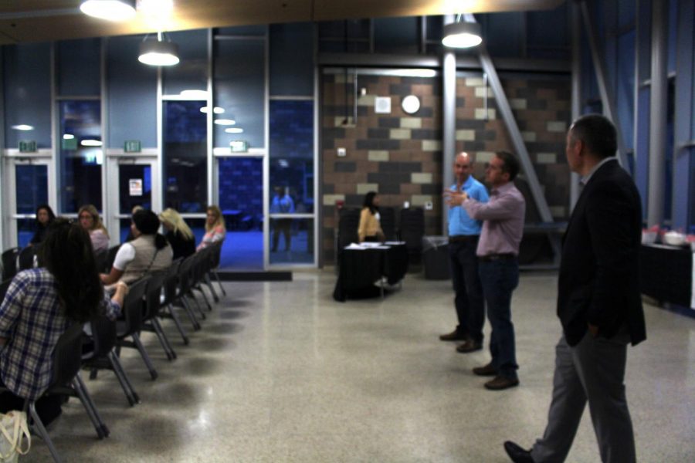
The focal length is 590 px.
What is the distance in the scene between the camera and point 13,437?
2.31 metres

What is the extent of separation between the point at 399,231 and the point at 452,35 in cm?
397

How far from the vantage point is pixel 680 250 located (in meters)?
6.76

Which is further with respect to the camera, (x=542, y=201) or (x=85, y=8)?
(x=542, y=201)

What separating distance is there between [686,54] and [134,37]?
8.94 metres

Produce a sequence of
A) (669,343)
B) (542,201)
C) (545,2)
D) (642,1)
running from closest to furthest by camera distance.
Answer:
(669,343), (545,2), (642,1), (542,201)

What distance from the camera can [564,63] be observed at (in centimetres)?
1085

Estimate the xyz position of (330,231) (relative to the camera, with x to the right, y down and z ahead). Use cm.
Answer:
(-30, -1, 1071)

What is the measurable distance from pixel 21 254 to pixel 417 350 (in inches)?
173

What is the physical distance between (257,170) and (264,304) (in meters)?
3.97

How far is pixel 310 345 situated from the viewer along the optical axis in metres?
5.39

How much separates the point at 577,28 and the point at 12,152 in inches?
412

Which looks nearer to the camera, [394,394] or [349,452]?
[349,452]

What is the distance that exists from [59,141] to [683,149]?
10.1m

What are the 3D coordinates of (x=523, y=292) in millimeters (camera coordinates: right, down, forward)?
(2541, 877, 8555)

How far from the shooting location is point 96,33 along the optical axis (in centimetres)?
805

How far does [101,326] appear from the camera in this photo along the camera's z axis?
11.3 feet

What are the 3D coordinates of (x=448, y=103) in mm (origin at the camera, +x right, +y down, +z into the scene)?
(1788, -2281, 10492)

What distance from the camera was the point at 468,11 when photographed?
292 inches

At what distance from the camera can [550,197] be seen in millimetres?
11086

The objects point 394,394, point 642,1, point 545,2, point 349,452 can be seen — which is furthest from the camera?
point 642,1

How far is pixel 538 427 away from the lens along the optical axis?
3445mm
